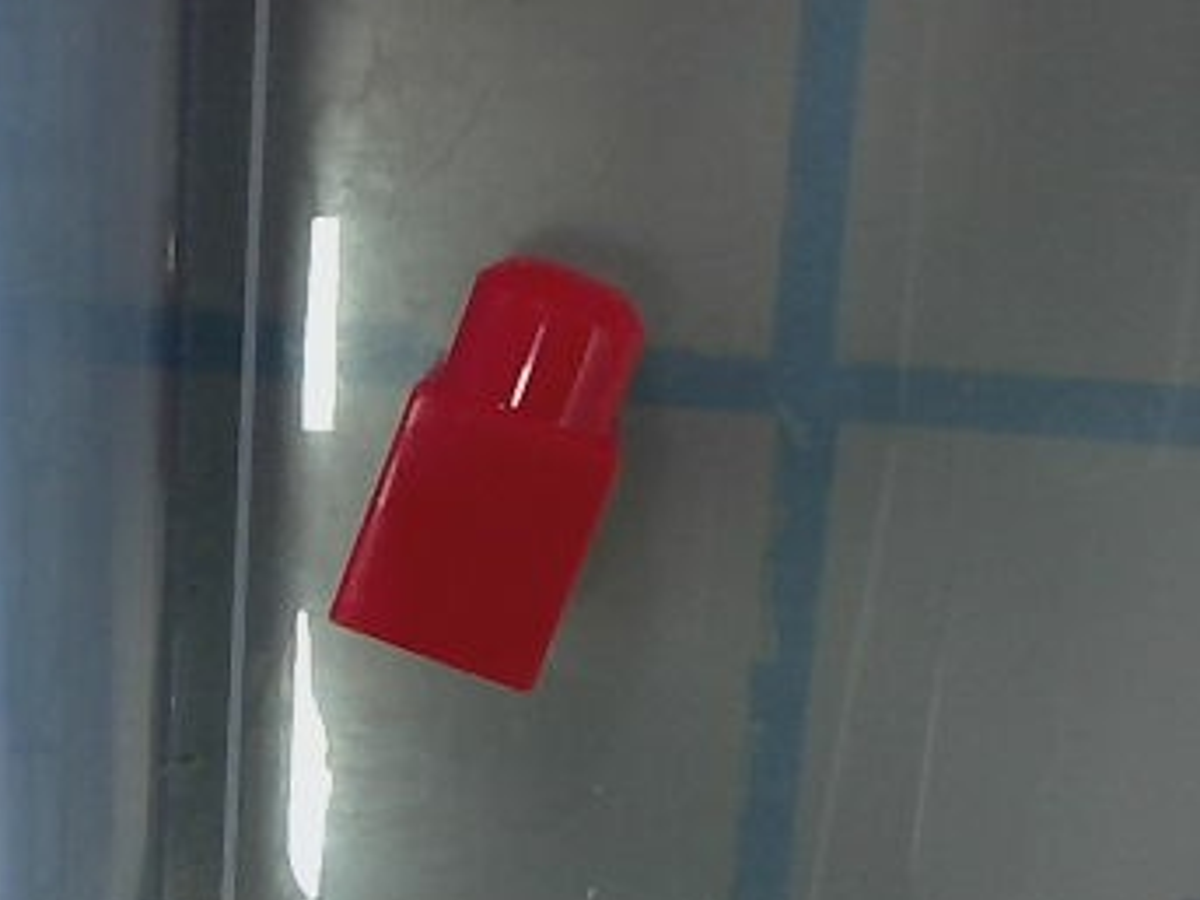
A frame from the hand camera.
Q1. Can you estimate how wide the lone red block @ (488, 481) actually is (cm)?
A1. 3.1 centimeters

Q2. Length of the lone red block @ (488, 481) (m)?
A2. 0.059 meters

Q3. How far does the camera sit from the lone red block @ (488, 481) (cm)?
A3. 22.5 centimeters

